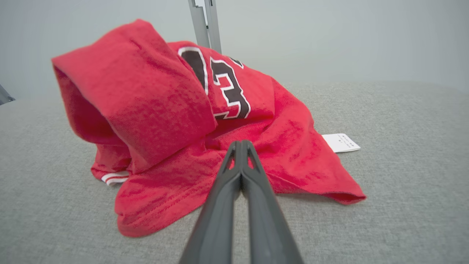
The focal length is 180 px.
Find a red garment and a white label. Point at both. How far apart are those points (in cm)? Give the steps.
Red garment: at (144, 111), depth: about 11.1 cm
White label: at (339, 141), depth: about 20.1 cm
Offset in the image plane: about 17.5 cm
Depth offset = 20.1 - 11.1 = 9.0 cm
Straight-line distance = sqrt(offset in the image plane^2 + depth offset^2) = sqrt(17.5^2 + 9.0^2) = 19.7 cm
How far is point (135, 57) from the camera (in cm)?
10.7
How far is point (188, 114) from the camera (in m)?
0.134
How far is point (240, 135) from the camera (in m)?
0.186
